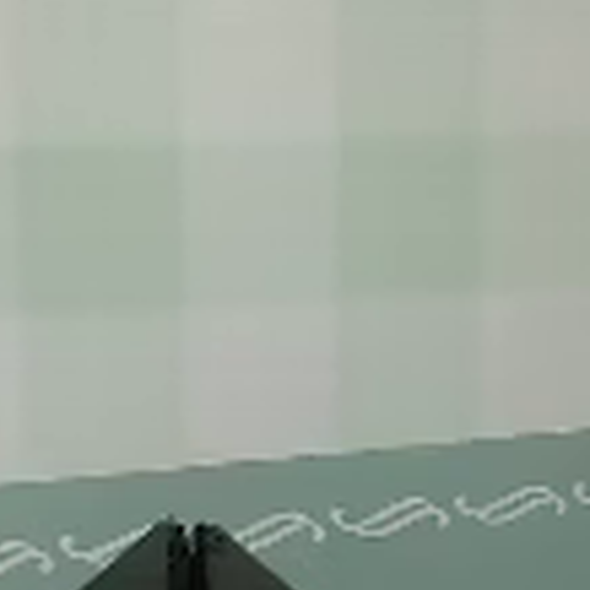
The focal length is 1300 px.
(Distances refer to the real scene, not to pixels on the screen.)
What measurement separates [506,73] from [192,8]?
3.22 inches

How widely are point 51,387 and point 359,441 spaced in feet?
0.26

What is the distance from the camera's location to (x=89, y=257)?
0.30 m

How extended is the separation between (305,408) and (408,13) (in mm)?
99

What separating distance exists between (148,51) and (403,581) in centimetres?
15.0

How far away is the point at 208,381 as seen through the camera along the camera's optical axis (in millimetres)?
315

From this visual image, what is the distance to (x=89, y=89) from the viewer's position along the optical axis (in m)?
0.30

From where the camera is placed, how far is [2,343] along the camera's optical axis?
0.975 feet

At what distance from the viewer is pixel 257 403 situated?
0.32 meters

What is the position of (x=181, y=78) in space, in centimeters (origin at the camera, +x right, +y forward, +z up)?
(-2.6, 30.4, 5.0)

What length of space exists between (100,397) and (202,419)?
1.03 inches

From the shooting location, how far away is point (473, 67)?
12.93 inches

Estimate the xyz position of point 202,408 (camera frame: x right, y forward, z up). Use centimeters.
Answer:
(-2.2, 31.5, -2.8)

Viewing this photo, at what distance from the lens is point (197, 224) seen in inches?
12.18

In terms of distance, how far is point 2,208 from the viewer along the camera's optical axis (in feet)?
0.96

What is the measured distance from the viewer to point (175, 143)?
1.002 feet

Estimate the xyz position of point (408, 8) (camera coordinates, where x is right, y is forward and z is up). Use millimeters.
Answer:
(27, 321, 69)
